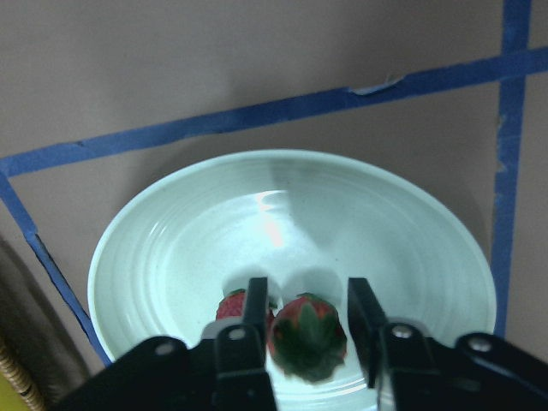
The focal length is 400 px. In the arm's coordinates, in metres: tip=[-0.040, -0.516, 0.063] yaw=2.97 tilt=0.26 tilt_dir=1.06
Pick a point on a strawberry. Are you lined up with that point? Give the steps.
Strawberry: at (306, 338)
Going straight down, the gripper lands at: (312, 249)
Gap right in the picture: about -0.001 m
Gap up in the picture: about -0.025 m
Picture right, in the arm's axes = (cos(yaw), sin(yaw)) = (cos(2.97), sin(2.97)) = (-0.985, 0.171)
Picture up, in the arm's axes = (-sin(yaw), cos(yaw)) = (-0.171, -0.985)
Move = gap right * picture right + gap up * picture up = -0.001 * (-0.985, 0.171) + (-0.025) * (-0.171, -0.985) = (0.005, 0.024) m
Target = tip + move = (-0.040, -0.516) + (0.005, 0.024) = (-0.035, -0.492) m
Distance to move = sqrt(0.005^2 + 0.024^2) = 0.025 m
Lined up (within 0.02 m)? 0.025 >= 0.02, so no
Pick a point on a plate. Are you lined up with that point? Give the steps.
Plate: at (311, 220)
Going straight down, the gripper lands at: (312, 249)
Gap right in the picture: about -0.001 m
Gap up in the picture: about 0.017 m
Picture right, in the arm's axes = (cos(yaw), sin(yaw)) = (cos(2.97), sin(2.97)) = (-0.985, 0.171)
Picture up, in the arm's axes = (-sin(yaw), cos(yaw)) = (-0.171, -0.985)
Move = gap right * picture right + gap up * picture up = -0.001 * (-0.985, 0.171) + 0.017 * (-0.171, -0.985) = (-0.002, -0.017) m
Target = tip + move = (-0.040, -0.516) + (-0.002, -0.017) = (-0.042, -0.533) m
Distance to move = sqrt((-0.002)^2 + (-0.017)^2) = 0.017 m
Lined up (within 0.02 m)? 0.017 < 0.02, so yes
